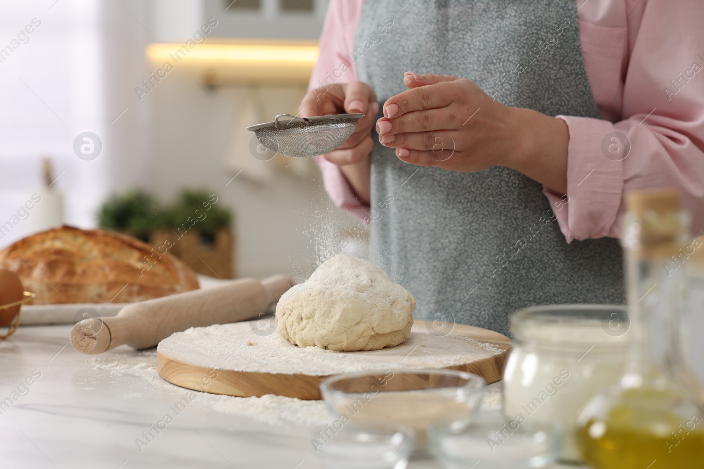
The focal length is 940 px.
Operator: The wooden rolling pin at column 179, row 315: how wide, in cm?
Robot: 4.2 centimetres
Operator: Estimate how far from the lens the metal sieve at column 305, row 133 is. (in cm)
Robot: 102.7 centimetres
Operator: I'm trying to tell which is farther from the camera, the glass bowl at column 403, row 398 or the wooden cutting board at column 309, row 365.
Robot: the wooden cutting board
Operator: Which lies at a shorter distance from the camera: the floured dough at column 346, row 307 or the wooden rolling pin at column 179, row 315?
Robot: the floured dough
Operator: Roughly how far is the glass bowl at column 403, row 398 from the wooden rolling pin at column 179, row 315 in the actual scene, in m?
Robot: 0.454 metres
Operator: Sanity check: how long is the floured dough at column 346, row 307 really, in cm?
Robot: 14.5 centimetres
